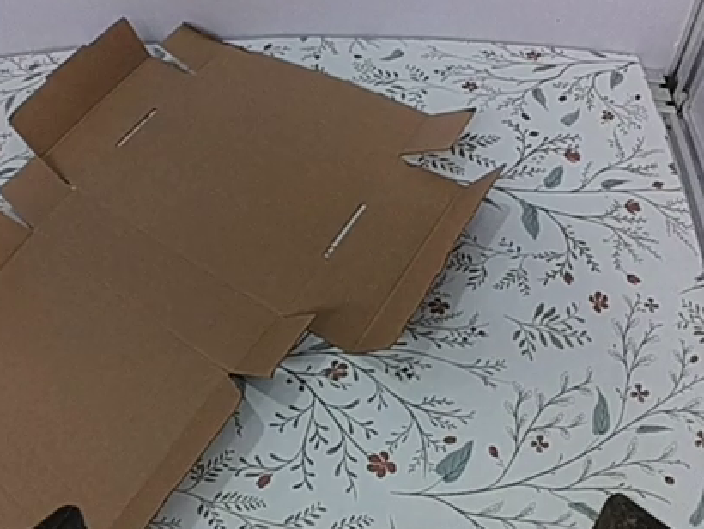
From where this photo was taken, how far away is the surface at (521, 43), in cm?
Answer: 59.5
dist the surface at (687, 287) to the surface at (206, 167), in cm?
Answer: 43.5
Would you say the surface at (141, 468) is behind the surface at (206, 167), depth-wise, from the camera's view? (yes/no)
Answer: no
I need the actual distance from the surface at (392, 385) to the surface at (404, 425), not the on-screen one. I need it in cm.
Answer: 3.0
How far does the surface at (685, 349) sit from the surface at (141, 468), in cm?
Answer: 41.5
